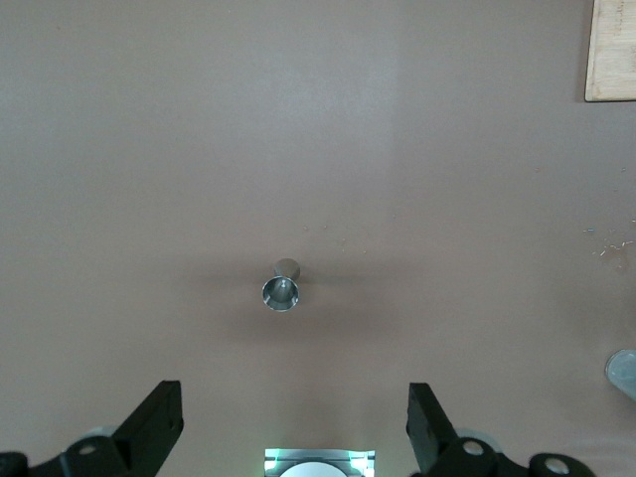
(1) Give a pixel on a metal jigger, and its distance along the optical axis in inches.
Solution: 280,288, 20.6 inches
